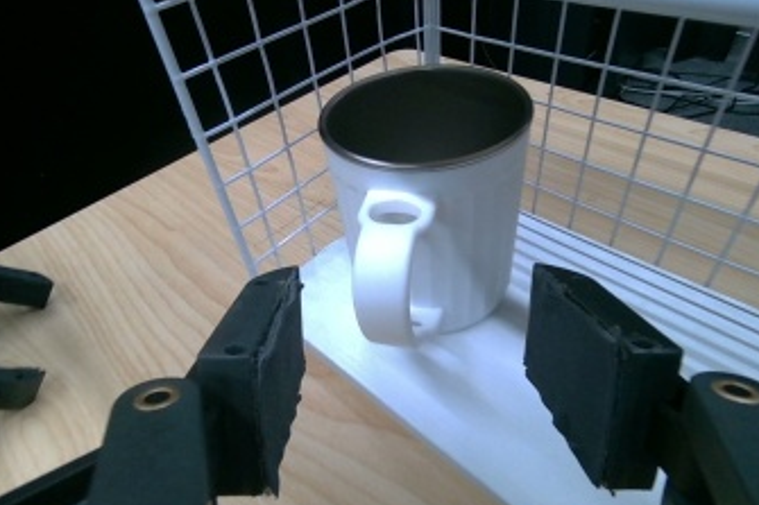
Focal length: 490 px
Is the breadth of the mug smaller than 5 centimetres?
no
Give me the depth of the mug. Round it. Spell it out.
twenty-four centimetres
I'd like the real length of the mug, please. Round it. Spell it out.
thirteen centimetres
